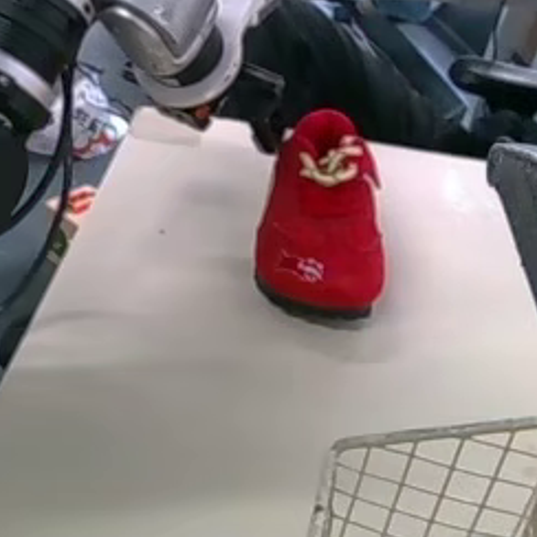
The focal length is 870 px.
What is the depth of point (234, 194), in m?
0.607
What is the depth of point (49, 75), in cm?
42.0
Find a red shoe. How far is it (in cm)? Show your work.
Pixel: (320, 256)
Edges: (321, 111), (321, 315)
Apparent span = 315 - 111 = 204 px
Physical span ≈ 12.2 cm
Distance from the camera = focal length * physical span / apparent span = 870 * 12.2 / 204 = 52.0 cm
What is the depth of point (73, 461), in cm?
39.5
